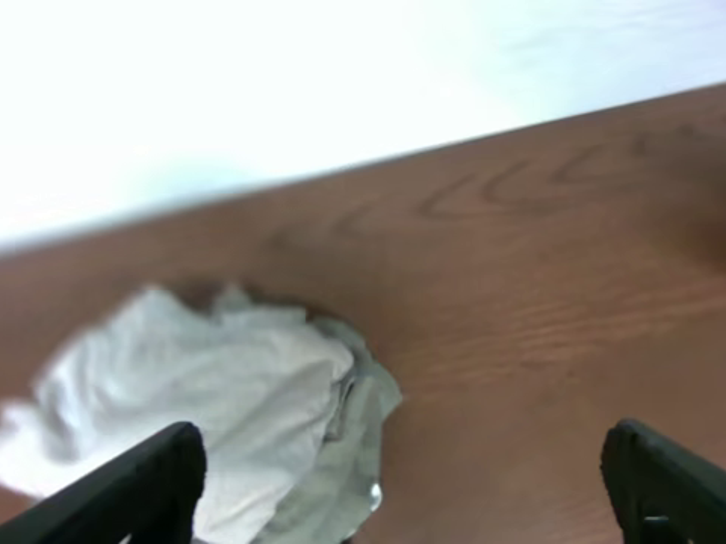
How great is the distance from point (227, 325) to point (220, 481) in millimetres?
135

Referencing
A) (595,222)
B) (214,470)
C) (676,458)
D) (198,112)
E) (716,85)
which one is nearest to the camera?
(676,458)

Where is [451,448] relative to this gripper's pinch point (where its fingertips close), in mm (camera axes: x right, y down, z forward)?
(84, 147, 403)

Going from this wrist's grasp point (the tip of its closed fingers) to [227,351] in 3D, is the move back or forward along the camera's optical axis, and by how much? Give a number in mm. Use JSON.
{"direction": "forward", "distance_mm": 305}

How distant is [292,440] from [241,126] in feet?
1.30

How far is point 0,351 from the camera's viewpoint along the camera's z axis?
1.958 feet

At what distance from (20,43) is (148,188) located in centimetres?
20.8

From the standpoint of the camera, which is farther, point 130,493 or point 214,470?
point 214,470

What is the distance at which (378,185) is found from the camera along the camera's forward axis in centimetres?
68.4

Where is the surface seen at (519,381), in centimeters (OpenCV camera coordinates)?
(17.3, 12.1, 52.7)

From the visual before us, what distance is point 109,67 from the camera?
0.51 metres

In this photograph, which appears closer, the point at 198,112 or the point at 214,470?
the point at 214,470

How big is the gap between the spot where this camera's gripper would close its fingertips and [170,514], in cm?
4.2

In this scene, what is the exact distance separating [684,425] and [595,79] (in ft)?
1.58

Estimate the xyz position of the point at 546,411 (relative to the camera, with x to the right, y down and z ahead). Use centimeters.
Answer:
(19.7, 14.9, 50.8)

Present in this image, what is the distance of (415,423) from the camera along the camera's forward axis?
514 millimetres

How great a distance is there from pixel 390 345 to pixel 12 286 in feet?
1.56

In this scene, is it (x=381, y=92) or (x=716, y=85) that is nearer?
(x=381, y=92)

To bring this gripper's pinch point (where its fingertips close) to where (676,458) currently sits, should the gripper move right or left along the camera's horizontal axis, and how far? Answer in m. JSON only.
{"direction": "right", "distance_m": 0.040}

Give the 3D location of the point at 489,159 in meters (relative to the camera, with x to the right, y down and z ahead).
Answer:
(0.183, -0.163, 0.695)

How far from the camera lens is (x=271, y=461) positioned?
1.152 ft

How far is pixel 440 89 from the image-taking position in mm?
632

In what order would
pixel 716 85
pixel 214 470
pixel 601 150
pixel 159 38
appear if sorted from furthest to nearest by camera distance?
pixel 716 85
pixel 601 150
pixel 159 38
pixel 214 470

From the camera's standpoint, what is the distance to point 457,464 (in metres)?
0.49

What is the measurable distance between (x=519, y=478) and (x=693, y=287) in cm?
32.4

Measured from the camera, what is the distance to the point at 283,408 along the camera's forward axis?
38.3cm

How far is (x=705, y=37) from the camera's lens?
0.66 m
